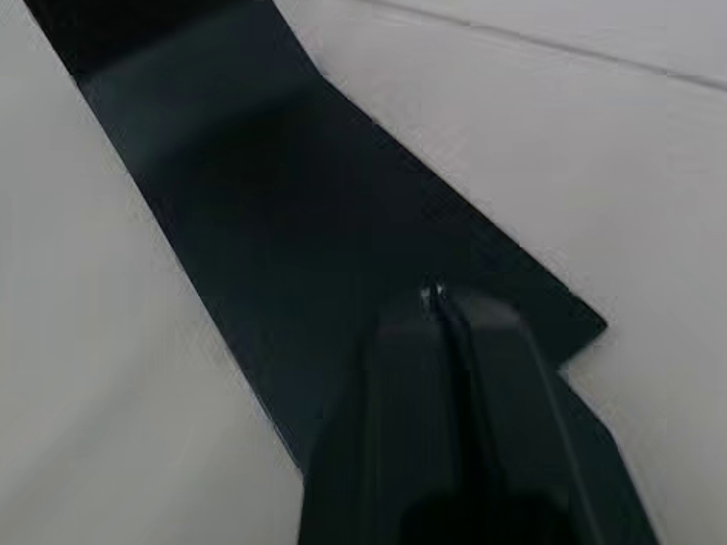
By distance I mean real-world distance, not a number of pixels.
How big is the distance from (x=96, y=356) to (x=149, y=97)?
62 millimetres

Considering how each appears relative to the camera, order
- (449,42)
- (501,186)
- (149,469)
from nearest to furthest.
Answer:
(149,469), (501,186), (449,42)

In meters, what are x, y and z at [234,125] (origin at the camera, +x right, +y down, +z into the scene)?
(-0.030, -0.035, 0.140)

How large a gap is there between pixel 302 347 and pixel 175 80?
75mm

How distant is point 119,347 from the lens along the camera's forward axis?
11.1 centimetres

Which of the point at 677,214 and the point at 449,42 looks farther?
the point at 449,42

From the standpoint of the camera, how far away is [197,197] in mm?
128

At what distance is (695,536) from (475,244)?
2.24 inches

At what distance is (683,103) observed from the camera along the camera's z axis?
12.9 centimetres

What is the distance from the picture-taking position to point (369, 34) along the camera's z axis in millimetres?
161

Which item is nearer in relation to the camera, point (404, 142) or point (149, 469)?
point (149, 469)

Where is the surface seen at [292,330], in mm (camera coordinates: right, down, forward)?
(-12, 10, 105)

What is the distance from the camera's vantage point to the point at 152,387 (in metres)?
0.105

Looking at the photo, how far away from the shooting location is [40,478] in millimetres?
100

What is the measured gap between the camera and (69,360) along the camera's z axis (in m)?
0.112

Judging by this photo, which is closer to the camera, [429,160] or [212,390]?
[212,390]

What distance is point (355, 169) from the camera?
0.419 ft

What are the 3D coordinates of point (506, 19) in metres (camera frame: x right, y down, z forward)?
(0.038, -0.068, 0.157)

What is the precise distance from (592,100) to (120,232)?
0.353 ft

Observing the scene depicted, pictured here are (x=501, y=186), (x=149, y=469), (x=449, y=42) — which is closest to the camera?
(x=149, y=469)

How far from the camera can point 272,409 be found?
0.323 ft

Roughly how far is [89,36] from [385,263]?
0.268 feet

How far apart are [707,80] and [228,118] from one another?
11.1cm
